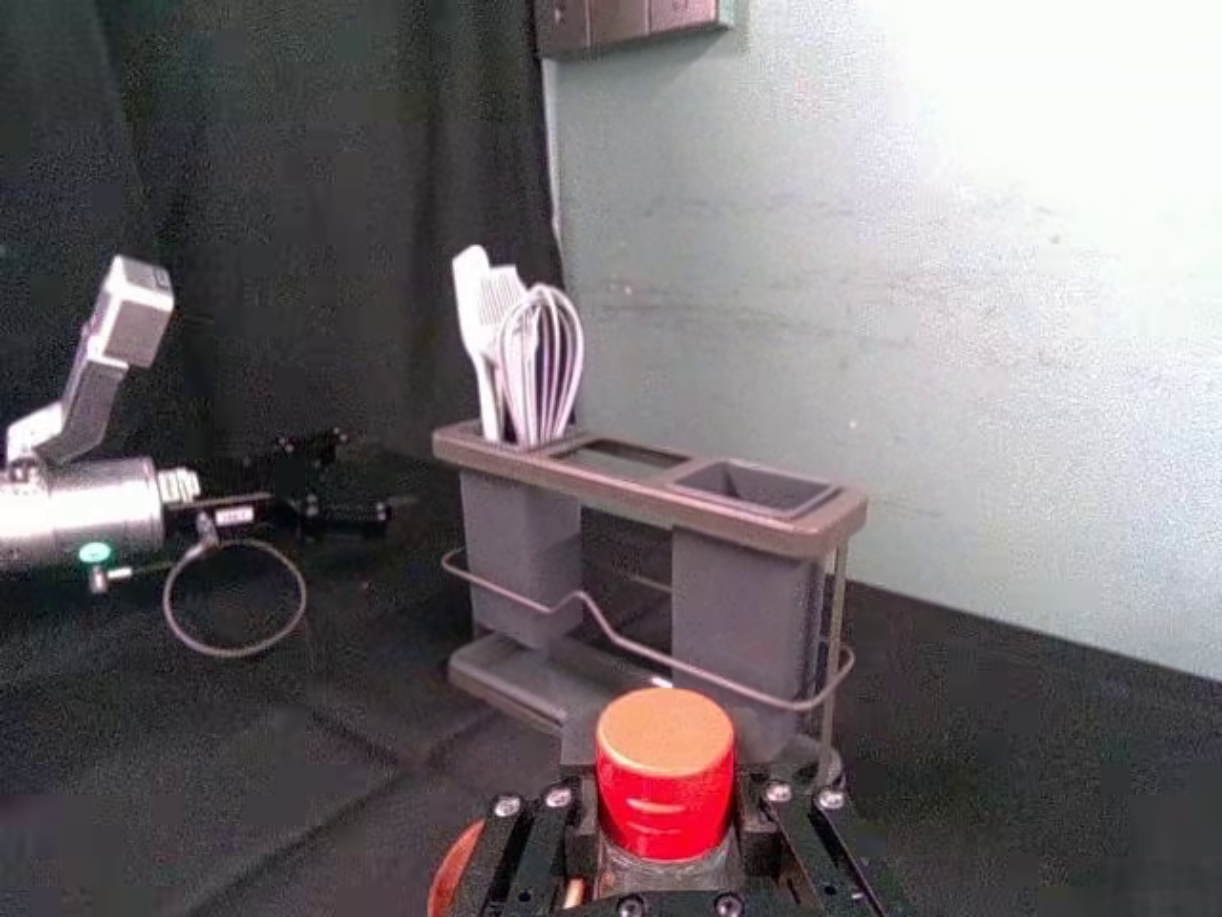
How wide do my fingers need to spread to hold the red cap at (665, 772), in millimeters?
I'd say 24 millimeters.
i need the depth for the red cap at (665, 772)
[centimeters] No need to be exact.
I'd estimate 12 centimeters.
